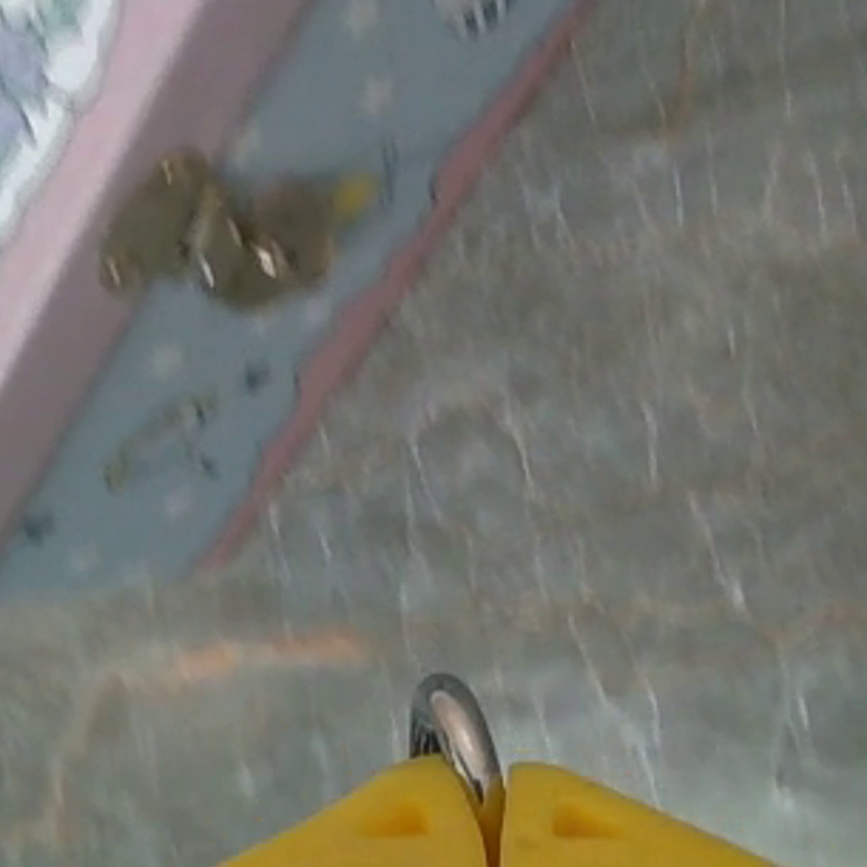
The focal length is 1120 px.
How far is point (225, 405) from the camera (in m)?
0.191
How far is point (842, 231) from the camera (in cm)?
16.4
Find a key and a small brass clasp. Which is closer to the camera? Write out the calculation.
Key: pixel (456, 731), depth ≈ 9.5 cm
Small brass clasp: pixel (223, 237), depth ≈ 15.7 cm
Comparison: 9.5 < 15.7
Answer: key
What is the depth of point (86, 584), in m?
0.199
